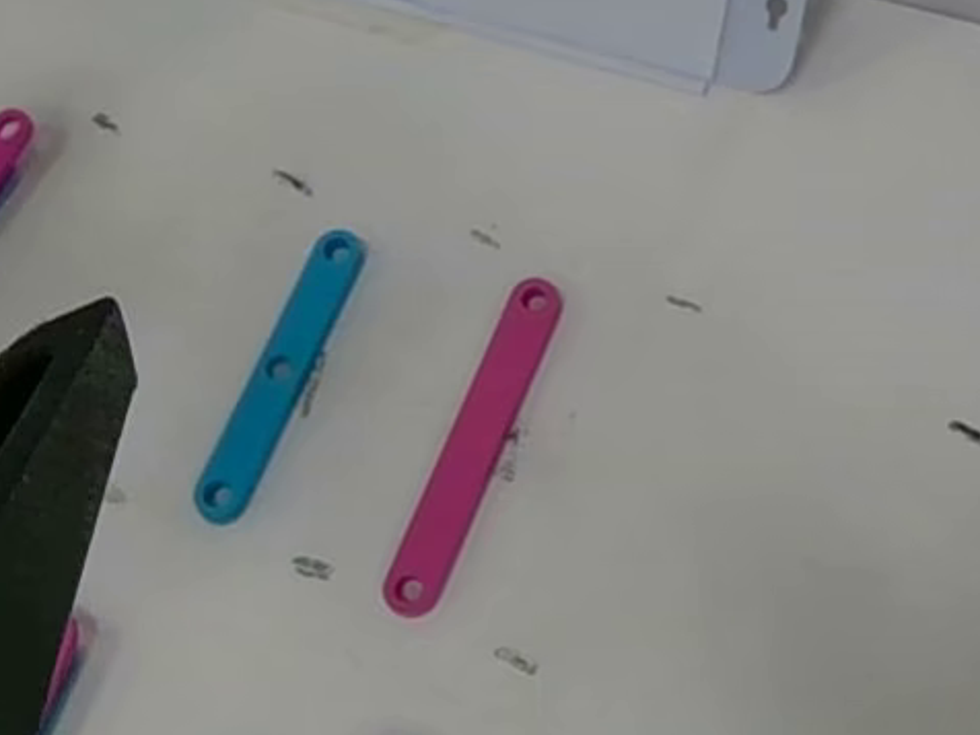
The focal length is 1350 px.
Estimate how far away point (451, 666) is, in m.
0.431
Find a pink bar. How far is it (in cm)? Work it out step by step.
Position in the image: (445, 509)
Edges: (402, 614), (543, 280)
Size in the image = sqrt((543 - 402)**2 + (614 - 280)**2) = 363 px
Physical size ~ 12.9 cm
Depth = focal length * physical size / size in the image = 1350 * 12.9 / 363 = 48.0 cm
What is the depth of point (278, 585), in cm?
45.1
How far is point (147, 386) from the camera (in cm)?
49.1
